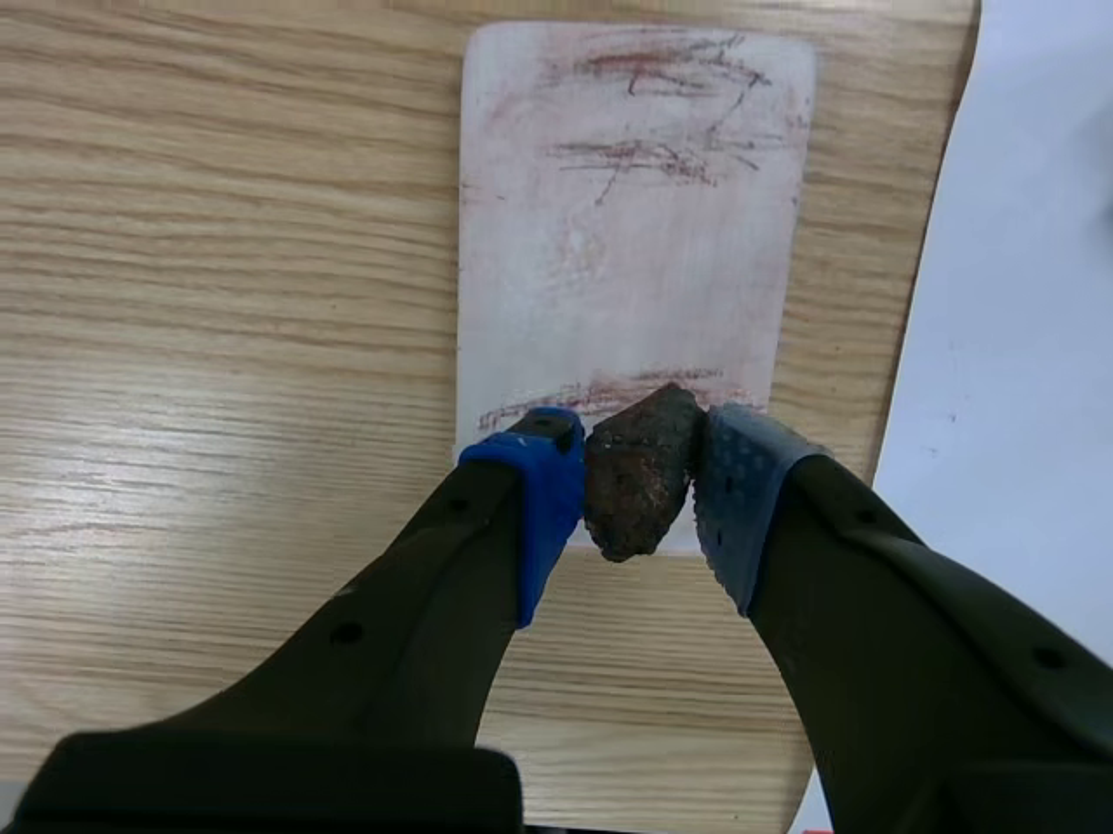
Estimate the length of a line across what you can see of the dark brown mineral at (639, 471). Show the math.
Physical size ≈ 2.2 cm
Edge pixels: (584, 457), (689, 484)
Size in the image = √((689 − 584)² + (484 − 457)²) = 108 px
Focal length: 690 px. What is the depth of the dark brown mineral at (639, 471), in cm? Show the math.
Depth = focal length × physical size / size in the image = 690 × 2.2 / 108 = 14.1 cm
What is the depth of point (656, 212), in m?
0.124
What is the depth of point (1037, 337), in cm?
14.2
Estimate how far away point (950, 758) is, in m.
0.079
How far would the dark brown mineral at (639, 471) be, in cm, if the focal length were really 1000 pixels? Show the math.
Depth = focal length × physical size / size in the image = 1000 × 2.2 / 108 = 20.4 cm
